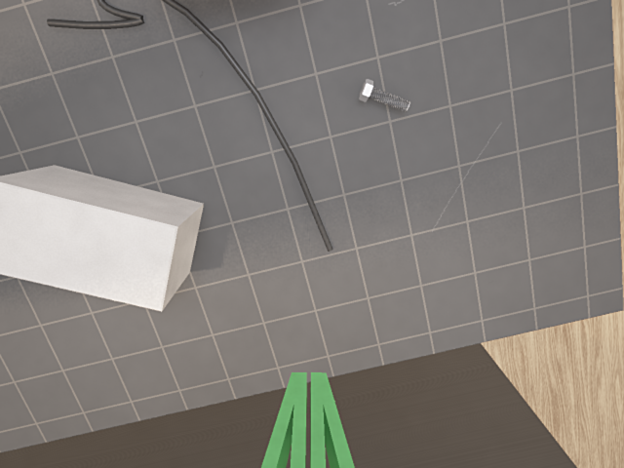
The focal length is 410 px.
camera-to-block at (96, 235) distance:
239 millimeters
the bolt at (382, 97) distance from the block at (96, 235):
200 millimeters
depth at the surface at (11, 66):
275 millimeters
the bolt at (382, 97) camera depth:
277 millimeters
